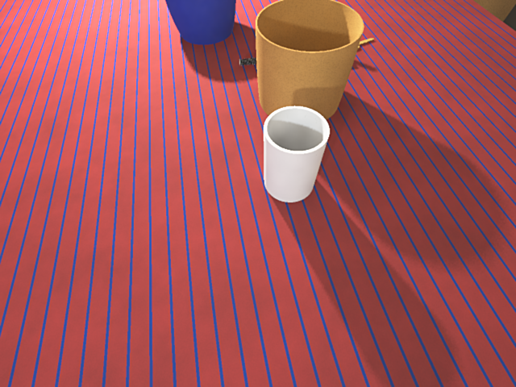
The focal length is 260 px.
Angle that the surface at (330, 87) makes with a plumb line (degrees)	1
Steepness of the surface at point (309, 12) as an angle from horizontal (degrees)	90
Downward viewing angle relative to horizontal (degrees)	59
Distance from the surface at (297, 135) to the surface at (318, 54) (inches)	2.9
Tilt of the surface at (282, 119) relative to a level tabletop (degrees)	90
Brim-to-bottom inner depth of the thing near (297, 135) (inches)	2.8
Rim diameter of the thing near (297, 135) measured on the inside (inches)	1.9
